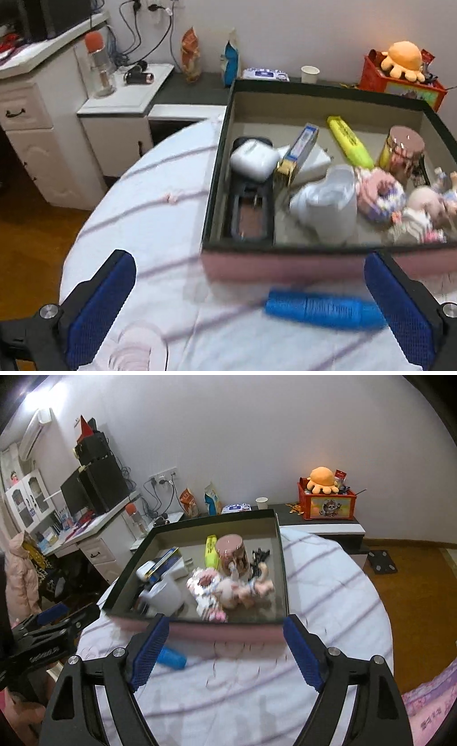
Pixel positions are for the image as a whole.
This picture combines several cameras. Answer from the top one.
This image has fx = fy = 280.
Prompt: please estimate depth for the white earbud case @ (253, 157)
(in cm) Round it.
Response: It's 26 centimetres away.

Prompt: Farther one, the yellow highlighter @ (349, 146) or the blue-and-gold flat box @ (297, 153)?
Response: I'd go with the yellow highlighter.

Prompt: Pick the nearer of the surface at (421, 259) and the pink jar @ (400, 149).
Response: Closer: the surface at (421, 259)

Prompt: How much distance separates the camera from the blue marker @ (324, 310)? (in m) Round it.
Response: Its depth is about 0.19 metres.

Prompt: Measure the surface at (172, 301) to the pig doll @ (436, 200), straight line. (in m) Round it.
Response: Close to 0.25 metres.

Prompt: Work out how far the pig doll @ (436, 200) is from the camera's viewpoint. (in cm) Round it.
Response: Roughly 21 centimetres from the viewpoint.

